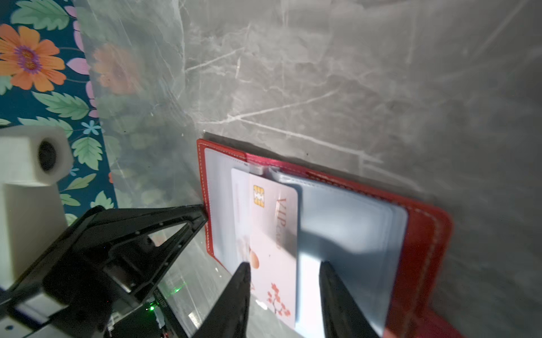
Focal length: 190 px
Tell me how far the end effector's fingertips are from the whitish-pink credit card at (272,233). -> 2.8 cm.
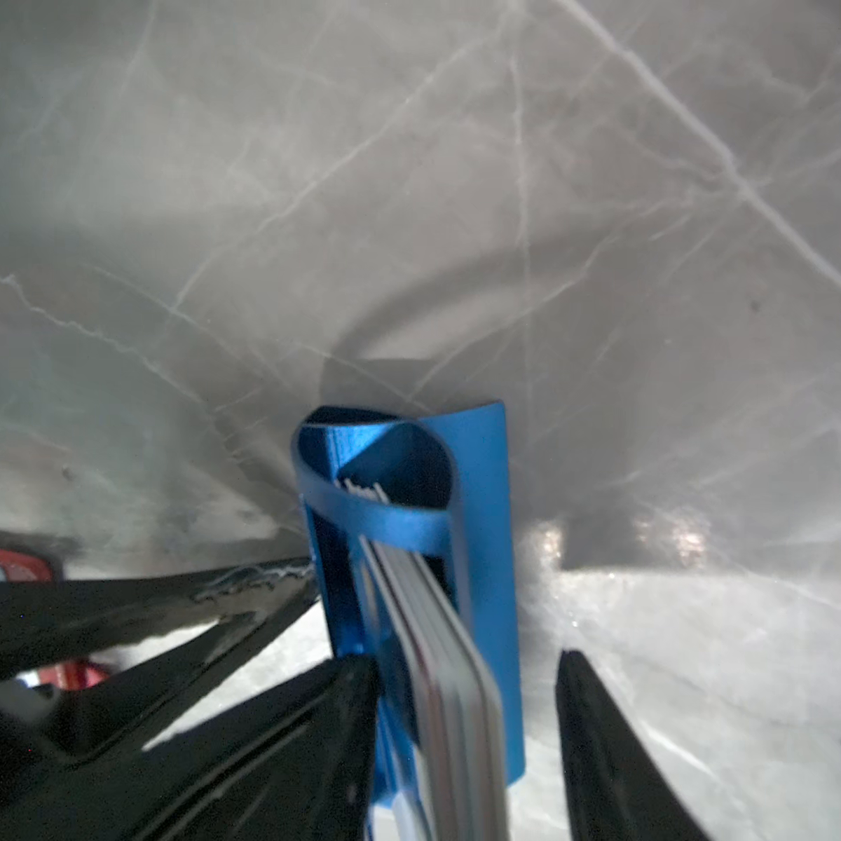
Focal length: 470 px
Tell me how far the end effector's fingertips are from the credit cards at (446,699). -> 2.8 cm.
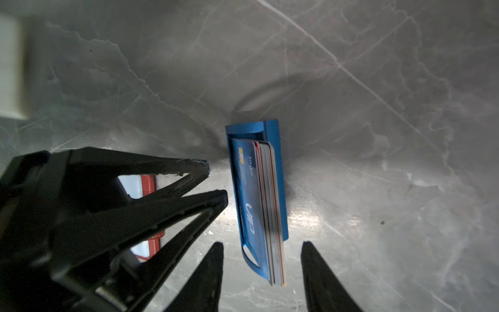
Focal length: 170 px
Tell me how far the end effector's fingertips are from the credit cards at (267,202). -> 2.6 cm.
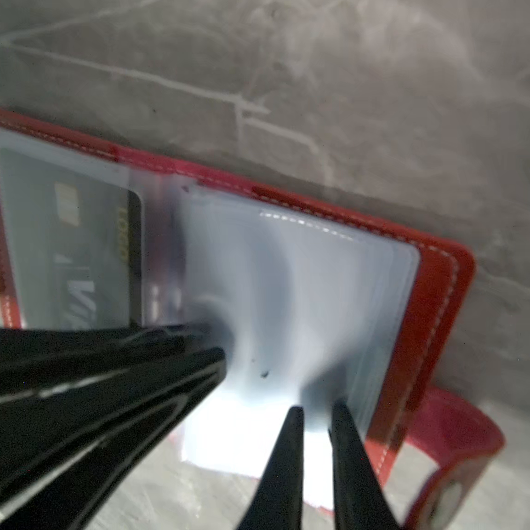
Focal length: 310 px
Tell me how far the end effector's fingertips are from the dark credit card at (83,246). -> 9.3 cm.
